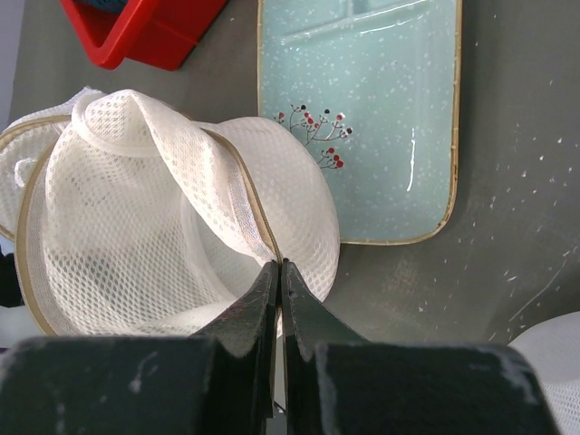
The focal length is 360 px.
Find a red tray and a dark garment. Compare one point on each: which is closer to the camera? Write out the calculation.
Red tray: at (154, 32), depth ≈ 28.2 cm
Dark garment: at (11, 296), depth ≈ 36.4 cm
Compare the depths: 28.2 < 36.4
Closer: red tray
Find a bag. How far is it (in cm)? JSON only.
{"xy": [156, 212], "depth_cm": 22.5}
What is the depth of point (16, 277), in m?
0.366
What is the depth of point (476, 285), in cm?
21.5
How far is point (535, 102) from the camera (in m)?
0.196
